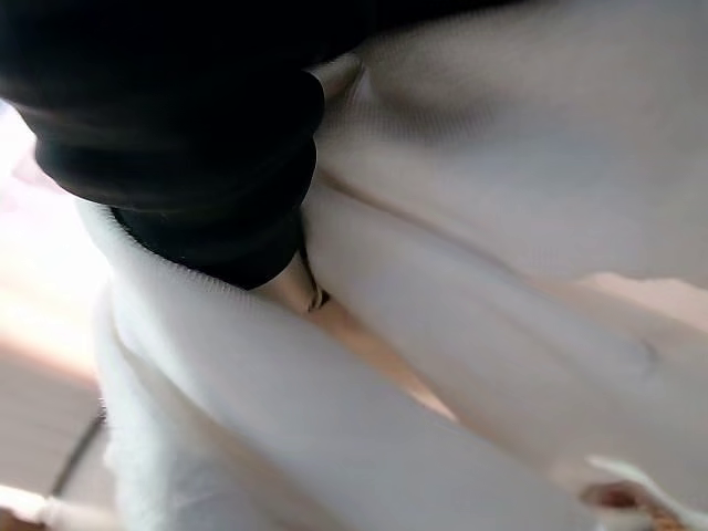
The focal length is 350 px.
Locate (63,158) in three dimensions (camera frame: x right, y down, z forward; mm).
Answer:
(-55, -24, 70)

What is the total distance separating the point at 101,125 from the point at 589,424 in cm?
18.1

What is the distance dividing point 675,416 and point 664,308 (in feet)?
0.142

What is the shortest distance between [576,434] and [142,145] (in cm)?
17.5

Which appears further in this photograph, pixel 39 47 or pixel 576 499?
pixel 576 499

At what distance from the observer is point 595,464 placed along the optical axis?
0.412 feet

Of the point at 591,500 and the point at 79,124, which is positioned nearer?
the point at 79,124

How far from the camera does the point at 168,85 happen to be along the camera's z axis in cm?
7.5

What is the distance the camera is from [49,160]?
0.233 feet

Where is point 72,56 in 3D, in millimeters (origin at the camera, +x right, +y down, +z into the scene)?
(-52, -44, 68)

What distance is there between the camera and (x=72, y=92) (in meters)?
0.072

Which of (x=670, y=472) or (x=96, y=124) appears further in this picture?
(x=670, y=472)

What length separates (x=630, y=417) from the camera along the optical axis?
0.426 ft

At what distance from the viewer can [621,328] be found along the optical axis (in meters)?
0.113

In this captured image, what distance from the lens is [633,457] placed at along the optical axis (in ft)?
0.417

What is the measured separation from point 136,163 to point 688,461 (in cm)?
20.8

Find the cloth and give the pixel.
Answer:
(498, 166)

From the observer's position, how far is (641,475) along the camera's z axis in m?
0.114
